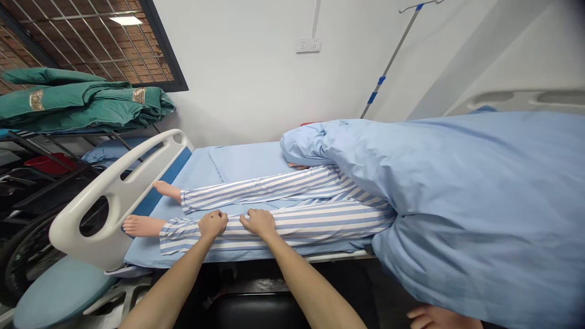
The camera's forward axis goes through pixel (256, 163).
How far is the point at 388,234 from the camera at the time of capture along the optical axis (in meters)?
0.394

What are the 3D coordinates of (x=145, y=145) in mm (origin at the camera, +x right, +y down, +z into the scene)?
(-506, -111, 646)

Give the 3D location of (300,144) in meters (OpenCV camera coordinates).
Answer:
(0.211, -0.123, 0.667)

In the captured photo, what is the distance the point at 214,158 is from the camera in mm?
965

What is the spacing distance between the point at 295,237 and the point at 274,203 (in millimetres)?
197

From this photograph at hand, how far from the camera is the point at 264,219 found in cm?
43.2

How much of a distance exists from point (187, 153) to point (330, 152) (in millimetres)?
913

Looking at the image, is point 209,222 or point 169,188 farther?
point 169,188

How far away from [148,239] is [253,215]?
40.1cm

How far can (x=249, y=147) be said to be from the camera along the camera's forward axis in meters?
1.054

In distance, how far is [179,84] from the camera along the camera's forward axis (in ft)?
3.756

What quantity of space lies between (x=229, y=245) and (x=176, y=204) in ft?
1.126

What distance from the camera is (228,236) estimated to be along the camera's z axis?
45.8 cm

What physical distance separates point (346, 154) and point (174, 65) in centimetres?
143.7

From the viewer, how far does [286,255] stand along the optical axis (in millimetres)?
303

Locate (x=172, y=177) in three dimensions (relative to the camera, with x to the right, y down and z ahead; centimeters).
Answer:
(-48.2, 10.3, 81.4)

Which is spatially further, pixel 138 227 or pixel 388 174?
pixel 138 227

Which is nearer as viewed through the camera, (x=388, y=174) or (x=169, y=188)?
(x=388, y=174)

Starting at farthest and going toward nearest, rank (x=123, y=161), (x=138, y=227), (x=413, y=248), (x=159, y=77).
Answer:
1. (x=159, y=77)
2. (x=123, y=161)
3. (x=138, y=227)
4. (x=413, y=248)

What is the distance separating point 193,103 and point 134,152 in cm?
95.5

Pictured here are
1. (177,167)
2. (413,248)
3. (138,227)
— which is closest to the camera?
(413,248)

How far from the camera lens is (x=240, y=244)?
1.504ft

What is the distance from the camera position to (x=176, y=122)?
1.328 metres
